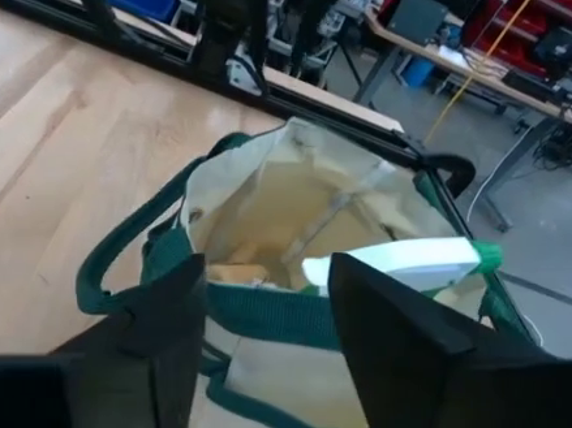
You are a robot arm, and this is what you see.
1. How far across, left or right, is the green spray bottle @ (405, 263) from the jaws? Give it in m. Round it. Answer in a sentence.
I need to move sideways to line up with the green spray bottle @ (405, 263), and the move is 0.06 meters to the right.
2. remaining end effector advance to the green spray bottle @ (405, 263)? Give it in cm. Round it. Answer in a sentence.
Along the gripper's pointing direction, the green spray bottle @ (405, 263) lies ahead of the fingertips by 5 centimeters.
